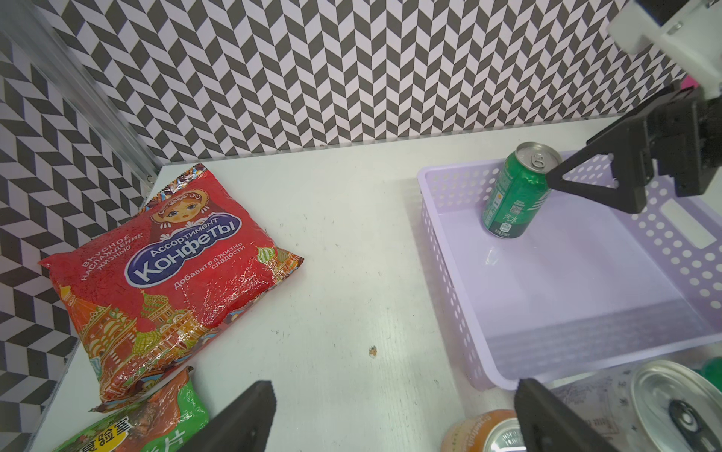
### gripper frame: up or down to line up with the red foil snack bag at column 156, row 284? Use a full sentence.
To aim directly at the red foil snack bag at column 156, row 284, the end effector must shift, in its own frame, down.

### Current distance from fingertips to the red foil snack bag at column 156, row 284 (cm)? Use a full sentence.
The red foil snack bag at column 156, row 284 sits 33.0 centimetres from the gripper's fingertips.

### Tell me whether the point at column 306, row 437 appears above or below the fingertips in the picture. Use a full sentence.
In the picture, the point at column 306, row 437 is below the fingertips.

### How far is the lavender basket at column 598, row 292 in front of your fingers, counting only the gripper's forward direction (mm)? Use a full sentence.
The approach depth from the fingertips to the lavender basket at column 598, row 292 is about 206 millimetres.

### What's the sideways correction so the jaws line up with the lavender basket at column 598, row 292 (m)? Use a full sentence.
To line the gripper up with the lavender basket at column 598, row 292, it needs to move 0.280 metres to the right.

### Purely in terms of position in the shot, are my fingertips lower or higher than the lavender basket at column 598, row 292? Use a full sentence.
The fingertips are lower in the shot.

